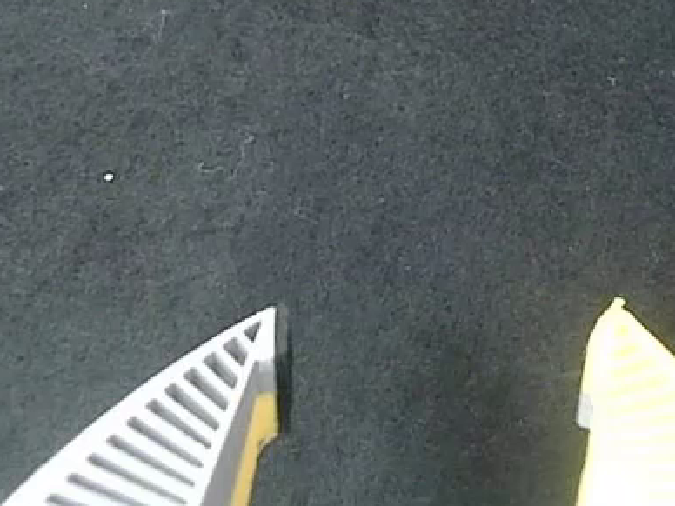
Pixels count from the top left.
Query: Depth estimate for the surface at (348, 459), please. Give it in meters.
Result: 0.185 metres.
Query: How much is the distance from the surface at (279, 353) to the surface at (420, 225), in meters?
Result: 0.088 metres.
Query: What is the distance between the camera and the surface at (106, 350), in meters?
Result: 0.189 metres.
